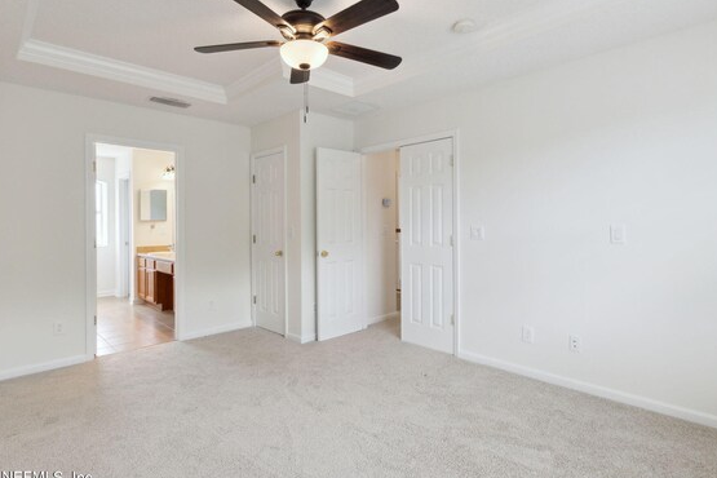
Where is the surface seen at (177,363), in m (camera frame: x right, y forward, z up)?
(-1.62, 3.69, -1.11)

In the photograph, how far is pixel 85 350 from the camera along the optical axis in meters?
3.82

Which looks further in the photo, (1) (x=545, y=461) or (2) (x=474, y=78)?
(2) (x=474, y=78)

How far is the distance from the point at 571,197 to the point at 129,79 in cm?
366

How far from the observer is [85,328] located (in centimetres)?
382

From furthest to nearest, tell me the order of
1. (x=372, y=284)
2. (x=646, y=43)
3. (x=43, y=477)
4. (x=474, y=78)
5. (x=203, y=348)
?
1. (x=372, y=284)
2. (x=203, y=348)
3. (x=474, y=78)
4. (x=646, y=43)
5. (x=43, y=477)

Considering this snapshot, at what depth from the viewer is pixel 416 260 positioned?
162 inches

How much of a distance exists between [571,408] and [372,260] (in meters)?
2.67

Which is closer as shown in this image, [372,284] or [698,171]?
[698,171]

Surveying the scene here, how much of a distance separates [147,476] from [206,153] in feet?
11.1

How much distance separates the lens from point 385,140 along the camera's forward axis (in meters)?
4.35

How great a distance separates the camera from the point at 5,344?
11.2ft

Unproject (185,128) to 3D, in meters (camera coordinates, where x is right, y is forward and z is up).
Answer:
(-1.88, 4.41, 1.21)

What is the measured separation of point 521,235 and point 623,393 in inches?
50.6

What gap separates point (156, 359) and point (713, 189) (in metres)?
4.46

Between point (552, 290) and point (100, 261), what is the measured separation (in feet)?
23.3

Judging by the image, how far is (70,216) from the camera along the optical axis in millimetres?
3714

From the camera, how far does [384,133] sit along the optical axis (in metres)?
4.37

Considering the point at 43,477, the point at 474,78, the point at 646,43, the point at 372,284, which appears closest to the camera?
the point at 43,477

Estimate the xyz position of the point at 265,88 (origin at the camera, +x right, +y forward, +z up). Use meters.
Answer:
(-0.81, 3.52, 1.32)

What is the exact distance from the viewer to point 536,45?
8.89 feet

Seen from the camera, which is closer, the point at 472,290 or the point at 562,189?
the point at 562,189

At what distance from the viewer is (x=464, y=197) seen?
3.65m
